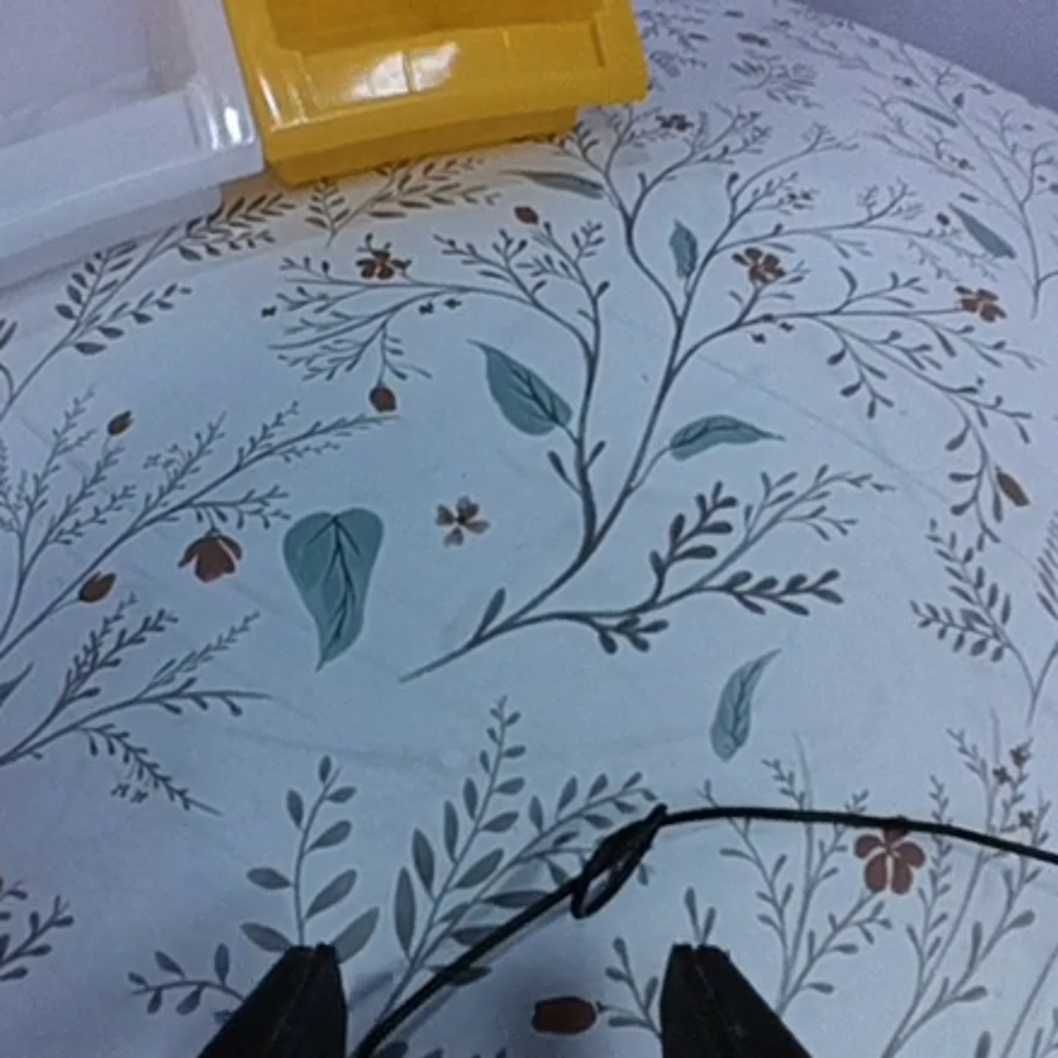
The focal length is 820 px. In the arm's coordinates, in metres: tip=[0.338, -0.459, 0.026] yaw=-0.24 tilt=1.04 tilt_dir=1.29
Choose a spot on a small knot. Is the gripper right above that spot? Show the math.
Small knot: pixel (613, 866)
Where the gripper would land: (495, 996)
Error right in the image ≈ 0.020 m
Error up in the image ≈ 0.020 m
Image right, in the arm's axes = (cos(yaw), sin(yaw)) = (cos(-0.24), sin(-0.24)) = (0.971, -0.238)
Image up, in the arm's axes = (-sin(yaw), cos(yaw)) = (0.238, 0.971)
Move = error right · image right + error up · image up = 0.020 · (0.971, -0.238) + 0.020 · (0.238, 0.971) = (0.024, 0.015) m
Target = tip + move = (0.338, -0.459) + (0.024, 0.015) = (0.362, -0.444) m
Length of the move = √(0.024² + 0.015²) = 0.028 m
Lined up (within 0.02 m)? 0.028 ≥ 0.02, so no
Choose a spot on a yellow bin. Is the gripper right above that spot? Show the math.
Yellow bin: pixel (360, 83)
Where the gripper would land: (495, 996)
Error right in the image ≈ -0.038 m
Error up in the image ≈ 0.203 m
Image right, in the arm's axes = (cos(yaw), sin(yaw)) = (cos(-0.24), sin(-0.24)) = (0.971, -0.238)
Image up, in the arm's axes = (-sin(yaw), cos(yaw)) = (0.238, 0.971)
Move = error right · image right + error up · image up = -0.038 · (0.971, -0.238) + 0.203 · (0.238, 0.971) = (0.011, 0.206) m
Target = tip + move = (0.338, -0.459) + (0.011, 0.206) = (0.349, -0.253) m
Length of the move = √(0.011² + 0.206²) = 0.206 m
Lined up (within 0.02 m)? 0.206 ≥ 0.02, so no
